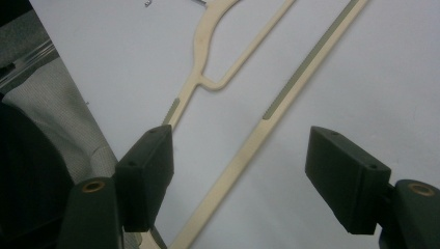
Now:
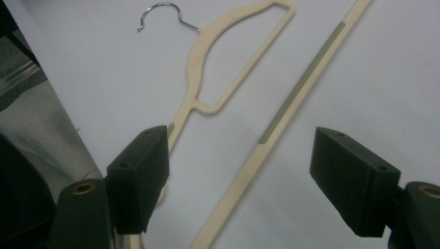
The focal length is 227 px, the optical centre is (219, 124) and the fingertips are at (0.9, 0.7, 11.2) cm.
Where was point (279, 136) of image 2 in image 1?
[284, 113]
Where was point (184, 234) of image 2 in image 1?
[186, 203]
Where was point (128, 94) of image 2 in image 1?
[135, 69]
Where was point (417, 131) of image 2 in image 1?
[429, 111]
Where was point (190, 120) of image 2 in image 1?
[195, 95]
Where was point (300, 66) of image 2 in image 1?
[308, 43]
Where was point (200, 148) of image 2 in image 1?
[204, 123]
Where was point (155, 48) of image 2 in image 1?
[162, 22]
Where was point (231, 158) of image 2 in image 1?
[235, 133]
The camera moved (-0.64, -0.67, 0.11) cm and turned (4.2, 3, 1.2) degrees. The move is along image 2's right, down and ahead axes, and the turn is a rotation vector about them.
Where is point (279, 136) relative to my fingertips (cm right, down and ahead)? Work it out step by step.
In image 1: (284, 113)
Lens distortion: small
With the camera's turn undone = (284, 113) rotated by (-4.2, -3, -1.2) degrees = (271, 128)
Shift in x = 271 − 279 = -8 px, too small to triangulate
Estimated depth ≈ 18.5 cm
Right of the camera = (x − centre x) × depth / focal length = (279 − 219) × 18.5 / 227 = 4.9 cm
Down from the camera = (y − centre y) × depth / focal length = (136 − 124) × 18.5 / 227 = 1.0 cm
Offset = (right, down, depth) − fingertips = (4.9, 1.0, 18.5) − (0.9, 0.7, 11.2) = (4.0, 0.3, 7.3) cm
Between the fingers? no
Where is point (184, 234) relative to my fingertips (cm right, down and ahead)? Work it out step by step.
In image 1: (186, 203)
Lens distortion: small
With the camera's turn undone = (186, 203) rotated by (-4.2, -3, -1.2) degrees = (175, 224)
Shift in y = 224 − 234 = -10 px
Pixels from centre = 224 − 124 = 100 px
Depth = (focal length × move down − pixels from centre × move ahead) / shift = (227 × (-0.67) − 100 × 0.11) / (-10) = (-152.09 − 11) / (-10) = -163.09 / (-10) = 16.3 cm
Right of the camera = (x − centre x) × depth / focal length = (184 − 219) × 16.3 / 227 = -2.5 cm
Down from the camera = (y − centre y) × depth / focal length = (234 − 124) × 16.3 / 227 = 7.9 cm
Offset = (right, down, depth) − fingertips = (-2.5, 7.9, 16.3) − (0.9, 0.7, 11.2) = (-3.4, 7.2, 5.1) cm
Between the fingers? no
